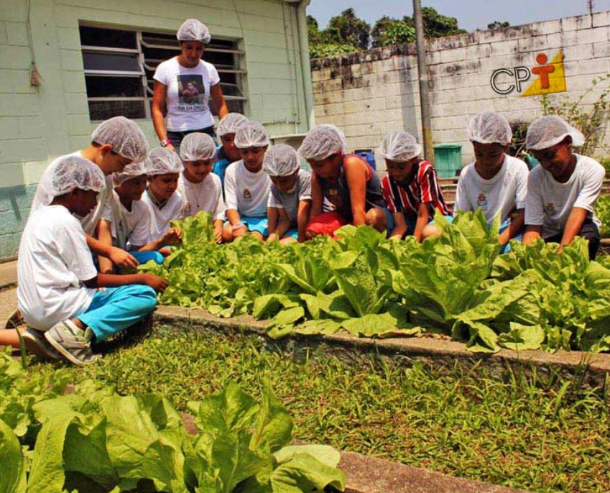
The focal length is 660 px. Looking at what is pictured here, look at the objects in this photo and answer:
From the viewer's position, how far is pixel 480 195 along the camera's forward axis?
15.8 feet

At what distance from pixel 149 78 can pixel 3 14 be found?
2326 mm

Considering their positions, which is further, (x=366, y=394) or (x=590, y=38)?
(x=590, y=38)

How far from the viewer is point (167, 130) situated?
6.64 meters

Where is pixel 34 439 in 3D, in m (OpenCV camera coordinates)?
(-0.93, 0.66, 2.26)

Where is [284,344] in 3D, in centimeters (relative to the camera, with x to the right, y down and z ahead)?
(-11, 52, 347)

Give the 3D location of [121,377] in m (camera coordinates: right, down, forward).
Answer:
(-0.98, 0.70, 3.52)

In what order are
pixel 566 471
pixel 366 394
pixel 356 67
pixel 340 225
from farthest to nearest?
pixel 356 67 > pixel 340 225 > pixel 366 394 > pixel 566 471

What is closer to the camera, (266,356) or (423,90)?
(266,356)

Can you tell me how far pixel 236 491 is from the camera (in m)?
1.95

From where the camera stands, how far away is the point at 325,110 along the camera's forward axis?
14572 mm

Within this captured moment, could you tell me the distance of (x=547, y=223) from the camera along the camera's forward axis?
456cm

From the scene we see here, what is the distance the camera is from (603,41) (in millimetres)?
11251

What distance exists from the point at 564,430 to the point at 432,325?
2.80ft

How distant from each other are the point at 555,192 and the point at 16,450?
12.2 feet

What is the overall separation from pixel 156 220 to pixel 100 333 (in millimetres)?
1712

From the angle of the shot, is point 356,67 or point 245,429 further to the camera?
point 356,67

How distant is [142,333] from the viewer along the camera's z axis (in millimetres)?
4194

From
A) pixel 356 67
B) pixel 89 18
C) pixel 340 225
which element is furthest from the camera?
pixel 356 67

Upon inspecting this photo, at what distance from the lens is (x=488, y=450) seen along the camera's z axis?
243 cm

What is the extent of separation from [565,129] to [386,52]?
393 inches

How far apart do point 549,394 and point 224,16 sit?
352 inches

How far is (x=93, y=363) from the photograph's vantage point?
3.80 meters
